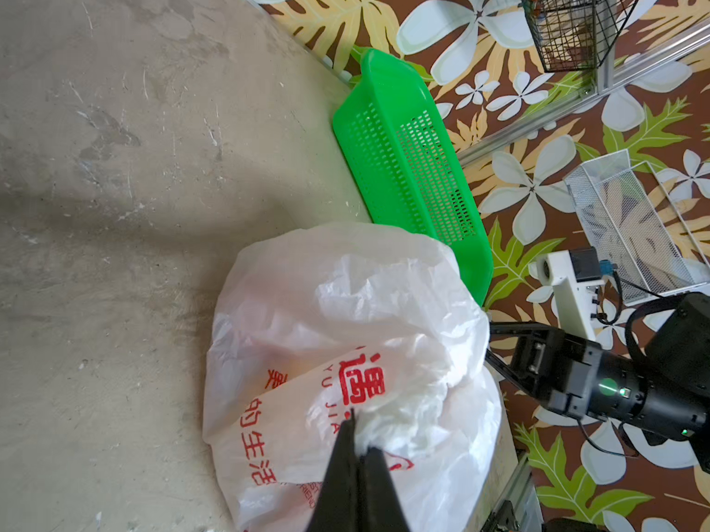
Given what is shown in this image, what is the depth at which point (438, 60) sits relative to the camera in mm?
586

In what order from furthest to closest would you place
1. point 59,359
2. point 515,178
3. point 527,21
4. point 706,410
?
point 515,178, point 527,21, point 706,410, point 59,359

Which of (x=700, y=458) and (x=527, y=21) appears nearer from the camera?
(x=700, y=458)

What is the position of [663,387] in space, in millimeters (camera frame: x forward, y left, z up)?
(268, -269, -99)

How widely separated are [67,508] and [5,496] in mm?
27

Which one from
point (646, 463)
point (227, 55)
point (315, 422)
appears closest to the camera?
point (315, 422)

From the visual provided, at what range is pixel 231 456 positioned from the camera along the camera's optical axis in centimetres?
19.0

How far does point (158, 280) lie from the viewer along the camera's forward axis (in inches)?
8.94

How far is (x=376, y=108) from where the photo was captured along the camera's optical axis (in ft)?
1.25

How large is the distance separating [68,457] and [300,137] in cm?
35.1

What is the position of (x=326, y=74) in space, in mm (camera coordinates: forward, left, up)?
(498, 46, 289)

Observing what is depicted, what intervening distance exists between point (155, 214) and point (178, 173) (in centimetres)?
4.2

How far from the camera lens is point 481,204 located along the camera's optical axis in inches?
34.60

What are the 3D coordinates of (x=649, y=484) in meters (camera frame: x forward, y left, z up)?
(0.606, -0.579, -0.402)

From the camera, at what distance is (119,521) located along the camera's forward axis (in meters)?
0.18

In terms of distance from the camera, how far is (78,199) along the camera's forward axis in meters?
0.20

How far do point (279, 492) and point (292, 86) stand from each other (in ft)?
1.39

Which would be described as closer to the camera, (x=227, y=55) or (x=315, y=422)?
(x=315, y=422)

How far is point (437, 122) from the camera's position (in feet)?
1.92

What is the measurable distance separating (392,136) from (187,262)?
26.7cm

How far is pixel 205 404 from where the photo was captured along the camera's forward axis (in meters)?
0.22

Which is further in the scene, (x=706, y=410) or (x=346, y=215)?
(x=346, y=215)

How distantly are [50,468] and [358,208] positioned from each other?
384 mm
